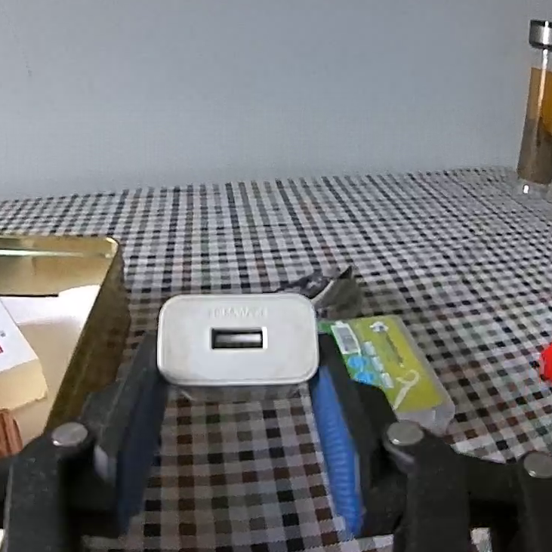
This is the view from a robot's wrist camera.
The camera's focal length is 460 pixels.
Input: Range to the green packet? Roughly is fine. If it isn't there, say "None".
Output: 20 cm
Input: Give a pixel on a gold tin tray, and its distance along the optical axis in centimeters. If it isn't there, say "None".
Output: 100,311, 21 cm
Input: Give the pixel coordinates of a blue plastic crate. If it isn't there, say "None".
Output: None
Input: Give the pixel coordinates of a white USB charger. If it isn't there, say "None".
Output: 238,339
